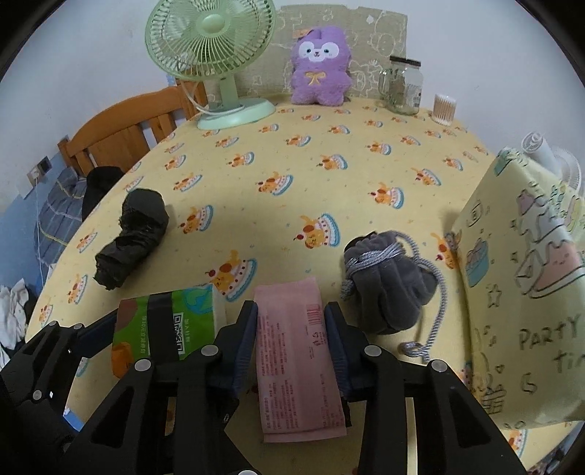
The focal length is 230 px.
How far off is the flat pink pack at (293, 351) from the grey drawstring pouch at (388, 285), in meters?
0.060 m

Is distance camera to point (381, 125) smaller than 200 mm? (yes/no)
no

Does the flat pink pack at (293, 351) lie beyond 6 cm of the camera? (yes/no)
yes

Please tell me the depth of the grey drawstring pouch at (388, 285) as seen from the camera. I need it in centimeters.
11.2 cm

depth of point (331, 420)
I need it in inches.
3.3 in

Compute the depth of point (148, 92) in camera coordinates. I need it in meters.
0.493 m

